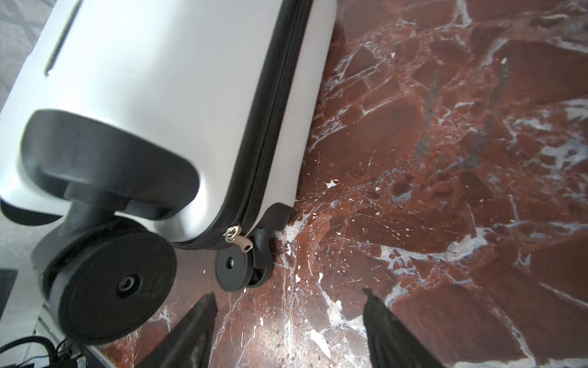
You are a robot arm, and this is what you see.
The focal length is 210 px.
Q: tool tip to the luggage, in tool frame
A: Left 68 millimetres / up 68 millimetres / forward 54 millimetres
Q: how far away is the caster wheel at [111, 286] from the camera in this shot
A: 111 millimetres
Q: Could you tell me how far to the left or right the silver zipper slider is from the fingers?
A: Left 40 millimetres
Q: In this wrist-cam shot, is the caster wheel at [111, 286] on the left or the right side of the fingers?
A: Left
